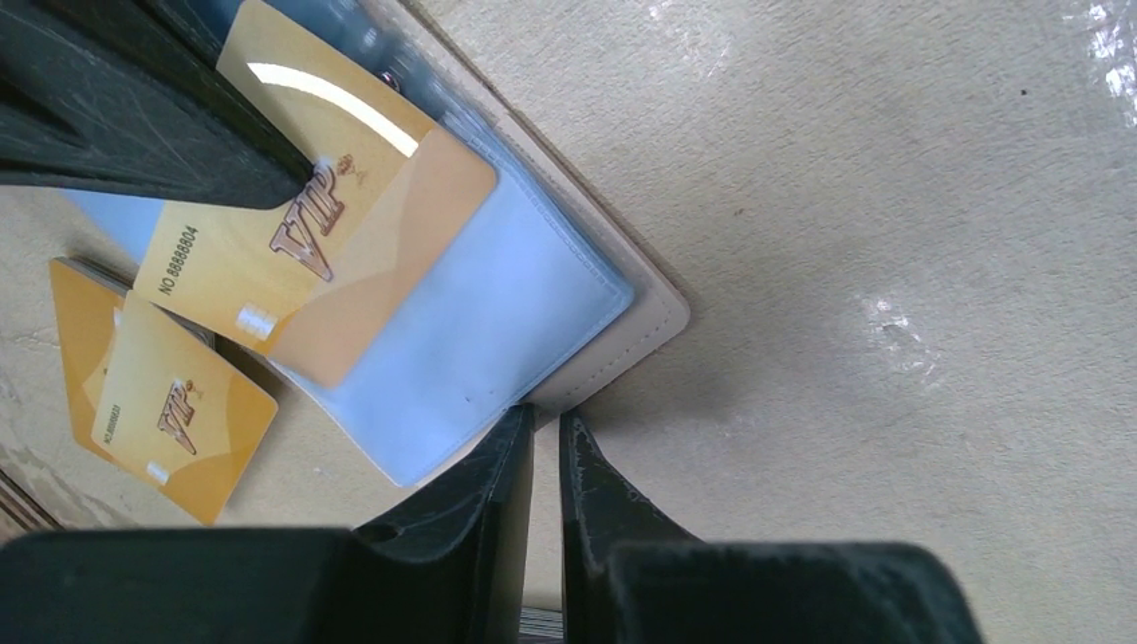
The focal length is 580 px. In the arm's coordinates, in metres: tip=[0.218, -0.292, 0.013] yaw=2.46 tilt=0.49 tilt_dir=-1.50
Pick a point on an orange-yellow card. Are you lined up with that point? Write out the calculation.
Orange-yellow card: pixel (294, 275)
Going straight down, the gripper lands at: (552, 412)
Gap right in the image ≈ -0.060 m
Gap up in the image ≈ 0.036 m
Image right, in the arm's axes = (cos(yaw), sin(yaw)) = (cos(2.46), sin(2.46)) = (-0.777, 0.630)
Image up, in the arm's axes = (-sin(yaw), cos(yaw)) = (-0.630, -0.777)
Move = gap right * image right + gap up * image up = -0.060 * (-0.777, 0.630) + 0.036 * (-0.630, -0.777) = (0.024, -0.066) m
Goal = tip + move = (0.218, -0.292) + (0.024, -0.066) = (0.242, -0.358) m
Distance to move = sqrt(0.024^2 + (-0.066)^2) = 0.070 m
Lined up (within 0.02 m)? 0.070 >= 0.02, so no
